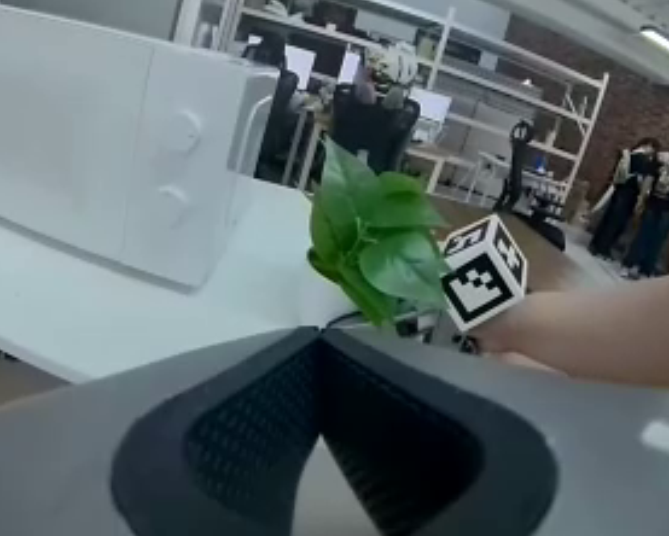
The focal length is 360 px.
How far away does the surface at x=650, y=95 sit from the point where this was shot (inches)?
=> In this image, the depth of the surface at x=650, y=95 is roughly 149.6 inches.
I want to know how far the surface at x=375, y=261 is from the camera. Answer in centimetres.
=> The surface at x=375, y=261 lies at roughly 31.6 centimetres from the camera.
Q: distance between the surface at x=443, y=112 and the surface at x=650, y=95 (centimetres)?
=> The actual distance between the surface at x=443, y=112 and the surface at x=650, y=95 is close to 377.8 centimetres.
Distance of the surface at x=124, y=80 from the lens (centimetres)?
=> The surface at x=124, y=80 is at a depth of 27.5 centimetres.
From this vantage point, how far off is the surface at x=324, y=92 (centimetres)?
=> The distance from the camera to the surface at x=324, y=92 is 289.9 centimetres.
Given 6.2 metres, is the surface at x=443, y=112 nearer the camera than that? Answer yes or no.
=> Yes.
